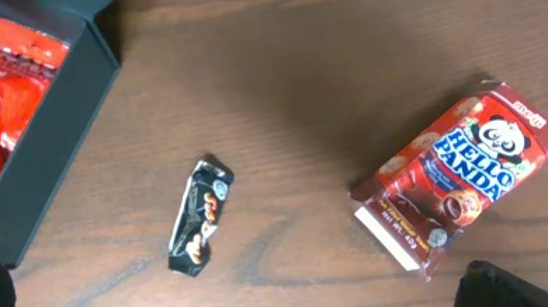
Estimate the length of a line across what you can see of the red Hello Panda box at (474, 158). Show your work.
Actual size ≈ 14.5 cm
Opposite edges: (379, 242), (532, 107)
Size in pixels = √((532 - 379)² + (242 - 107)²) = 204 px
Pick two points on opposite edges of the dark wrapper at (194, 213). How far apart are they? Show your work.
Actual size ≈ 3.1 cm
Opposite edges: (180, 209), (219, 220)
Size in pixels = √((219 - 180)² + (220 - 209)²) = 41 px
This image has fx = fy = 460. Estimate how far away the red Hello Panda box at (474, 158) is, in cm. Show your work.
Depth = focal length × actual size / size in pixels = 460 × 14.5 / 204 = 32.7 cm
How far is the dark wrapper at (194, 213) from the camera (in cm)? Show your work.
Depth = focal length × actual size / size in pixels = 460 × 3.1 / 41 = 34.8 cm
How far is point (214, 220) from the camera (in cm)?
33.4
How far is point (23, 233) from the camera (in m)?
0.331
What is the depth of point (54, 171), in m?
0.343
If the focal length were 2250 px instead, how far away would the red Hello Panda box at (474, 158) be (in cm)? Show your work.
Depth = focal length × actual size / size in pixels = 2250 × 14.5 / 204 = 159.9 cm
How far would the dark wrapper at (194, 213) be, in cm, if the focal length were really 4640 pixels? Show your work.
Depth = focal length × actual size / size in pixels = 4640 × 3.1 / 41 = 350.8 cm
